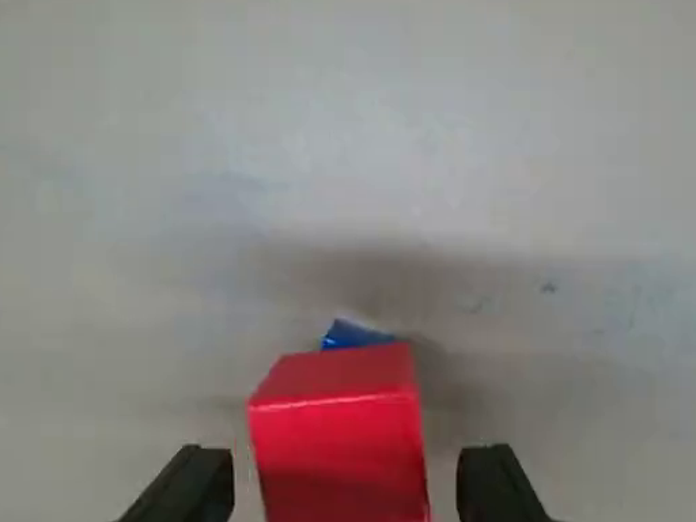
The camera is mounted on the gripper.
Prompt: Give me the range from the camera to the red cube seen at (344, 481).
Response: approx. 146mm

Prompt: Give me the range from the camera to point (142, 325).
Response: approx. 260mm

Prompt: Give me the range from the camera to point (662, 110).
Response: approx. 232mm

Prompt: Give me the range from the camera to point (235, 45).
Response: approx. 245mm

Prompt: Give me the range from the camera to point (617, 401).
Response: approx. 245mm

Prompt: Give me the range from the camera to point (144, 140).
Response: approx. 252mm

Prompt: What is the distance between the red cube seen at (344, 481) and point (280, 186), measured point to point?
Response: approx. 144mm

